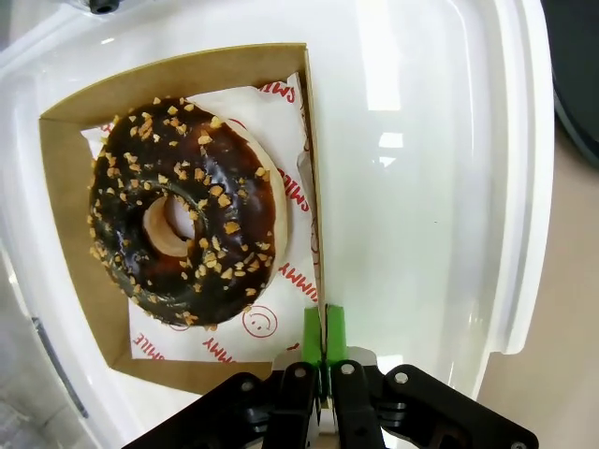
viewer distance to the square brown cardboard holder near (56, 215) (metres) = 0.136
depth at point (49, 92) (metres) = 0.147
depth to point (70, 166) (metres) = 0.139
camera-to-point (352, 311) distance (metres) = 0.153
